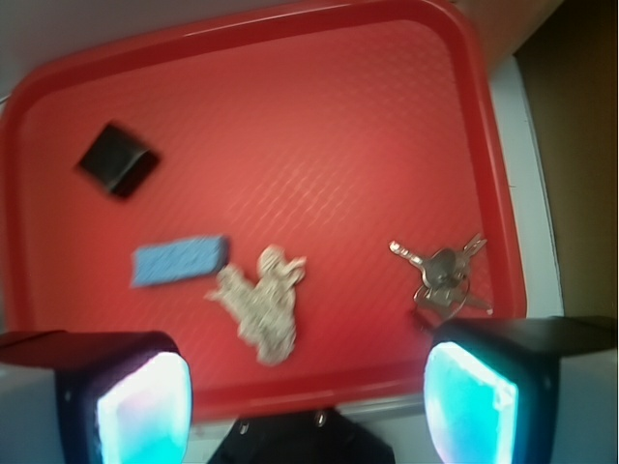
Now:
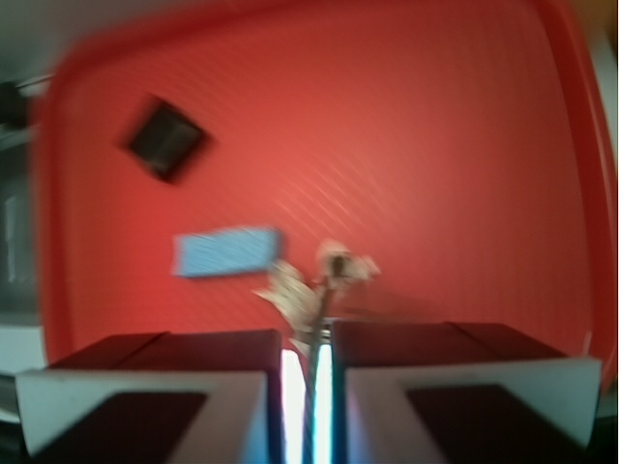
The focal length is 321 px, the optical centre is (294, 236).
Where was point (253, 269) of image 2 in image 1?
[203, 275]
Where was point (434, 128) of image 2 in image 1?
[357, 145]
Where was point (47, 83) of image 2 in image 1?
[2, 108]
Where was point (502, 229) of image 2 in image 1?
[416, 230]
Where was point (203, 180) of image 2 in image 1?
[155, 196]
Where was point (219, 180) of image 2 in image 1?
[170, 195]
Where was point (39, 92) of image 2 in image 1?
out of view
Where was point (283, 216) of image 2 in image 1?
[229, 226]
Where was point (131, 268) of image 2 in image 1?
[90, 279]
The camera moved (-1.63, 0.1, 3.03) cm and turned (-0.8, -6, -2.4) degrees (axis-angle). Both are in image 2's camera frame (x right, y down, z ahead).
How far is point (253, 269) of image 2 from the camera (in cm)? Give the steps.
In image 1: (203, 275)
Lens distortion: small
With the camera's turn undone = (203, 275) rotated by (0.8, 6, 2.4) degrees = (237, 267)
Shift in x = 237 - 253 = -16 px
Pixels from centre = 237 - 294 = -57 px
Depth = (focal length * move right - pixels from centre * move ahead) / shift = (321 * (-1.63) - (-57) * 3.03) / (-16) = (-523.23 - (-172.71)) / (-16) = -350.52 / (-16) = 21.9 cm
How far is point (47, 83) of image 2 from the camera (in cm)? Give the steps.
In image 1: (2, 108)
Lens distortion: too large to triangulate
Depth ≈ 25.6 cm
